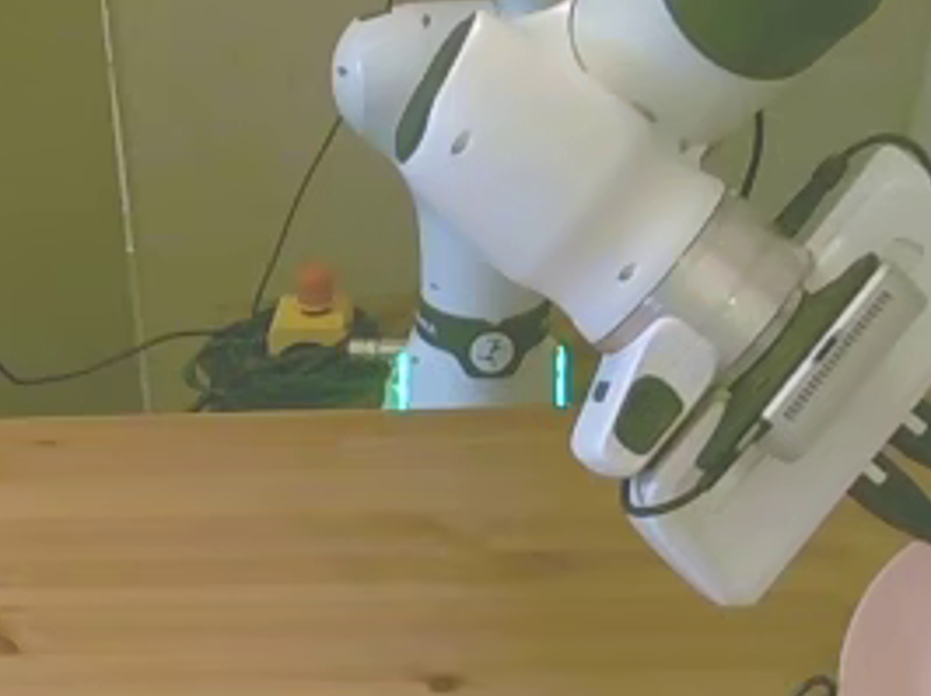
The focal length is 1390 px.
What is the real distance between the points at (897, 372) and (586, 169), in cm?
16.2
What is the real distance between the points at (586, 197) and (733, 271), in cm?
6.7
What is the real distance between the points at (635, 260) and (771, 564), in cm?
14.5
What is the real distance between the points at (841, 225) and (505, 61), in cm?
15.9
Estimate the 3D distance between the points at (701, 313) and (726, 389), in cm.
4.4
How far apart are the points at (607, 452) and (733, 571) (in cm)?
7.8
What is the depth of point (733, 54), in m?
0.550
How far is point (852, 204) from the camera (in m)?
0.585
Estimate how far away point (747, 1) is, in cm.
52.6
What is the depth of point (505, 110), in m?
0.559
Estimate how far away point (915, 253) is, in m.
0.586
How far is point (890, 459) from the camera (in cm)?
59.7
